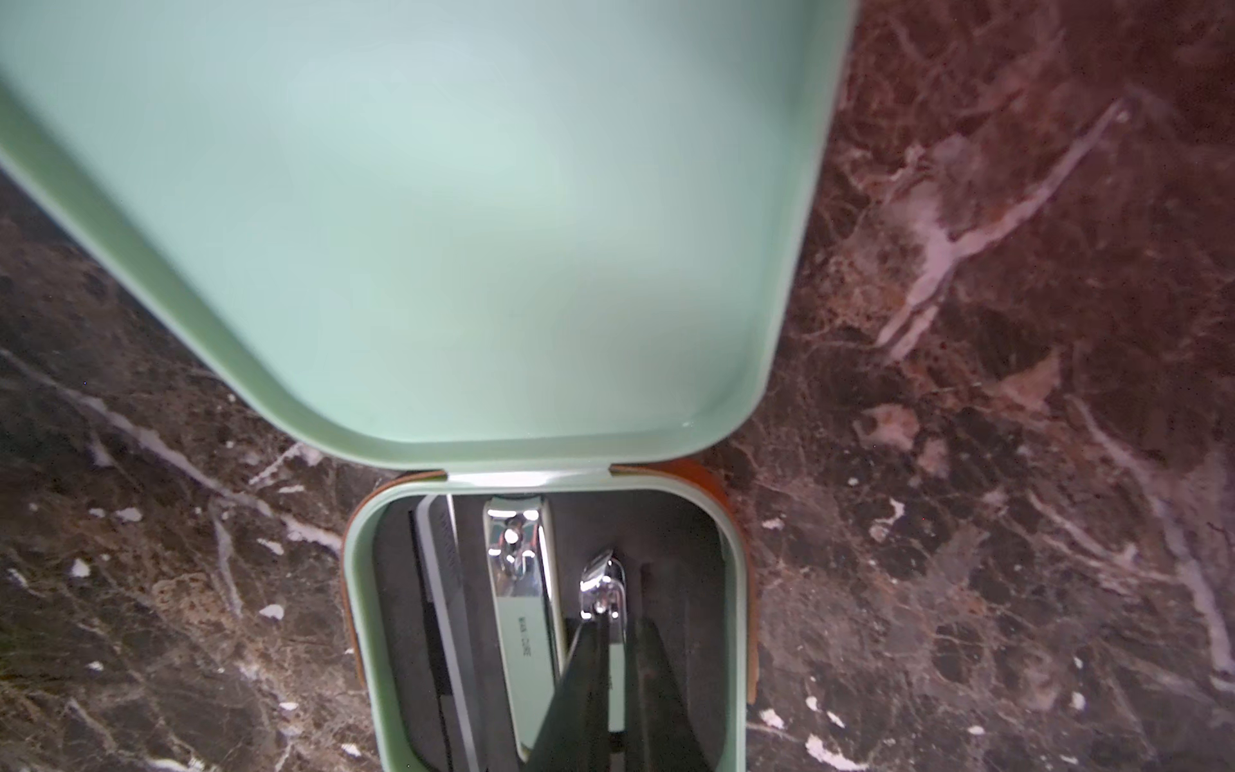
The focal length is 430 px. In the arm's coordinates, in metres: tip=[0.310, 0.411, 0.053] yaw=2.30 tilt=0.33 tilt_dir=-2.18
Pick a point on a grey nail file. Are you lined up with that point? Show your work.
Grey nail file: at (435, 513)
Where the gripper would land: (621, 575)
Offset right in the picture ~ -0.051 m
Offset up in the picture ~ 0.017 m
Picture right, in the arm's axes = (cos(yaw), sin(yaw)) = (cos(2.30), sin(2.30)) = (-0.666, 0.746)
Picture up, in the arm's axes = (-sin(yaw), cos(yaw)) = (-0.746, -0.666)
Move = offset right * picture right + offset up * picture up = -0.051 * (-0.666, 0.746) + 0.017 * (-0.746, -0.666) = (0.021, -0.049) m
New position = tip + move = (0.310, 0.411) + (0.021, -0.049) = (0.331, 0.362) m
Distance to move = sqrt(0.021**2 + (-0.049)**2) = 0.053 m
Lined up (within 0.02 m)? 0.053 >= 0.02, so no
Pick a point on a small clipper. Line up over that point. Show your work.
Small clipper: at (516, 518)
Where the gripper would land: (621, 575)
Offset right in the picture ~ -0.029 m
Offset up in the picture ~ 0.016 m
Picture right, in the arm's axes = (cos(yaw), sin(yaw)) = (cos(2.30), sin(2.30)) = (-0.666, 0.746)
Picture up, in the arm's axes = (-sin(yaw), cos(yaw)) = (-0.746, -0.666)
Move = offset right * picture right + offset up * picture up = -0.029 * (-0.666, 0.746) + 0.016 * (-0.746, -0.666) = (0.007, -0.032) m
New position = tip + move = (0.310, 0.411) + (0.007, -0.032) = (0.317, 0.379) m
Distance to move = sqrt(0.007**2 + (-0.032)**2) = 0.033 m
Lined up before the move (within 0.02 m)? 0.033 >= 0.02, so no
